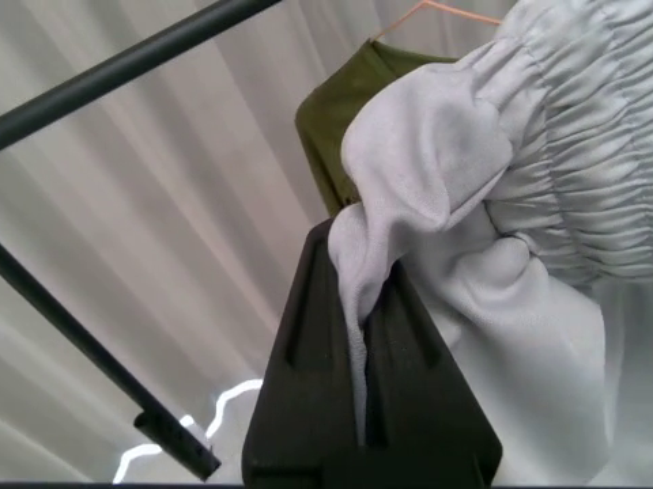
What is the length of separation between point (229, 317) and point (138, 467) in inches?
25.13

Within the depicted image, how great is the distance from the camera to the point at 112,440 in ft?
4.733

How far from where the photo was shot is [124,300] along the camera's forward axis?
1.240m

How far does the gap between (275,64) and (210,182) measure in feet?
1.144

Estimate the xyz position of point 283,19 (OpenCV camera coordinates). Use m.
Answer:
(-0.103, -0.541, 1.052)

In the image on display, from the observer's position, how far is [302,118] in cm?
64.0

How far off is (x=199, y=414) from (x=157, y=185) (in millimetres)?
814

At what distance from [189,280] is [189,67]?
23.39 inches

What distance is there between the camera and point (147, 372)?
133.1cm

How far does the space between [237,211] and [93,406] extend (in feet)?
2.589

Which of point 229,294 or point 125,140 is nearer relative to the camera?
point 125,140

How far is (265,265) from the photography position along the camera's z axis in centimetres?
135.4

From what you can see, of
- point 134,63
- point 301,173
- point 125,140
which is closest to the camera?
point 134,63

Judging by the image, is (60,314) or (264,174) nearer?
(60,314)

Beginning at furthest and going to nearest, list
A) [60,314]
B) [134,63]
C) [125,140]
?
[125,140] → [60,314] → [134,63]

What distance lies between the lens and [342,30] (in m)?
1.109

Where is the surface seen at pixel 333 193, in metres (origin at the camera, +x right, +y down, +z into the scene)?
(0.011, -0.080, 0.697)

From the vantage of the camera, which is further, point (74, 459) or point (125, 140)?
point (74, 459)

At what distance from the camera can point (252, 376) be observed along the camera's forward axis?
5.003 feet

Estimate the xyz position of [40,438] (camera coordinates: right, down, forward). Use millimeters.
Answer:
(-870, 590, 1282)

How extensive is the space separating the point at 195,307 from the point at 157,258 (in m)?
0.205

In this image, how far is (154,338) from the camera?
132.5 centimetres

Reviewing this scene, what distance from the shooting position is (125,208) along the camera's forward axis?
3.700 ft
